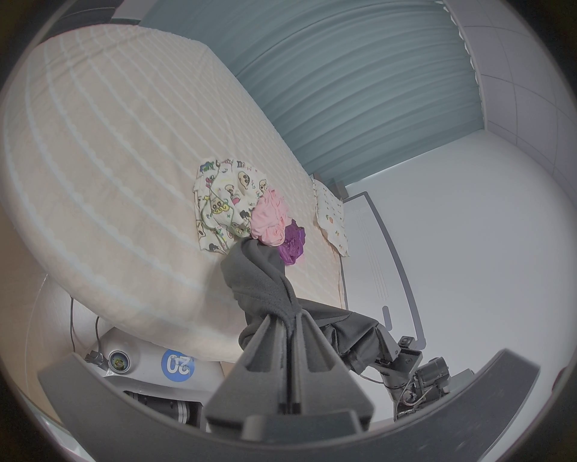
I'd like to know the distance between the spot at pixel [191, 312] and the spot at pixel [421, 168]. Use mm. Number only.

2069

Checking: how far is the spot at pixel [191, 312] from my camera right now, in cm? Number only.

24.2

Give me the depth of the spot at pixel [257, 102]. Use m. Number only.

1.256

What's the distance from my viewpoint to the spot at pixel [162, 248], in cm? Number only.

24.0

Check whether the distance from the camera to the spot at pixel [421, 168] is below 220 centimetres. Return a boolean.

true

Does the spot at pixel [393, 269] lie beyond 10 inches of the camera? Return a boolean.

true

